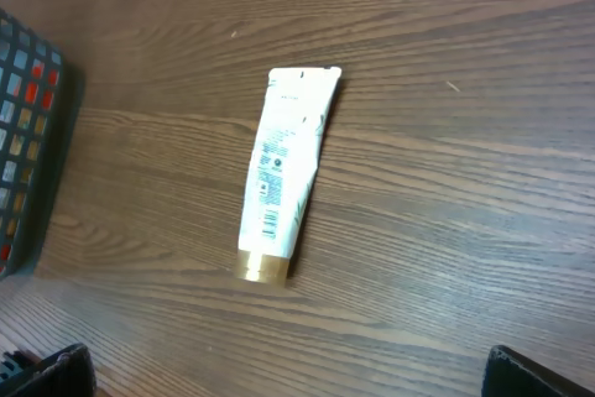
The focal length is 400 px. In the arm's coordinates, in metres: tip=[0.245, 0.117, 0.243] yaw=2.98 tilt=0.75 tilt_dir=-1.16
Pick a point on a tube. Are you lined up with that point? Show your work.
Tube: at (299, 92)
Where the gripper would land if lowered vertically: (434, 318)
Gap right in the image ≈ -0.107 m
Gap up in the image ≈ 0.209 m
Image right, in the arm's axes = (cos(yaw), sin(yaw)) = (cos(2.98), sin(2.98)) = (-0.987, 0.161)
Image up, in the arm's axes = (-sin(yaw), cos(yaw)) = (-0.161, -0.987)
Move = gap right · image right + gap up · image up = -0.107 · (-0.987, 0.161) + 0.209 · (-0.161, -0.987) = (0.072, -0.224) m
Goal = tip + move = (0.245, 0.117) + (0.072, -0.224) = (0.317, -0.107) m
Length of the move = √(0.072² + (-0.224)²) = 0.235 m
Lined up (within 0.02 m)? 0.235 ≥ 0.02, so no
